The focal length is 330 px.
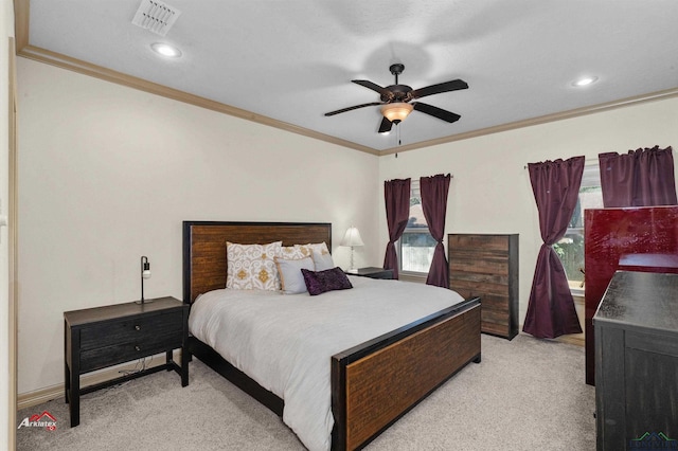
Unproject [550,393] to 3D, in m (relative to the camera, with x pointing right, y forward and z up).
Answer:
(1.65, 2.57, -1.31)

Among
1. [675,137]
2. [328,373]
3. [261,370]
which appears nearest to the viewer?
[328,373]

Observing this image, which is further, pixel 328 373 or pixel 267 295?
pixel 267 295

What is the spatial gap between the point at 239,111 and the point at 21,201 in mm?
2051

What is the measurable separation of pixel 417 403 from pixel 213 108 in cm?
330

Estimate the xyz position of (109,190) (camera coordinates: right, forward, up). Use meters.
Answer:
(-1.93, 2.77, 0.30)

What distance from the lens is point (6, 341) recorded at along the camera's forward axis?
4.29 feet

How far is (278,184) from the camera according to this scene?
13.3 feet

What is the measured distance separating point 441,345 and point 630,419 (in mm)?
1454

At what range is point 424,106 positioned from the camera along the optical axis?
104 inches

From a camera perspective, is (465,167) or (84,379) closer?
(84,379)

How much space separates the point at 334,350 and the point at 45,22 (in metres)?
2.75

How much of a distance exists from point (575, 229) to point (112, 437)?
4679 mm

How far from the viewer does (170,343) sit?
2605 mm

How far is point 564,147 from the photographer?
3729 mm

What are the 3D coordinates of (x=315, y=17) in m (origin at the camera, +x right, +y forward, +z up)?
(-0.15, 2.07, 1.31)

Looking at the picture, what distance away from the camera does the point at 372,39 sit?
2.28 m

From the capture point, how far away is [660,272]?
2469mm

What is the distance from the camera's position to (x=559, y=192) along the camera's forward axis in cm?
370

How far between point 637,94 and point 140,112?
4.70m

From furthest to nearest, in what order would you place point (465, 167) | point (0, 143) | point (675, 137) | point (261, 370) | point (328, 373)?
point (465, 167) > point (675, 137) > point (261, 370) > point (328, 373) > point (0, 143)

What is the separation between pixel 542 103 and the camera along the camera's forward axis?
11.3ft

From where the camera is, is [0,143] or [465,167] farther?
[465,167]
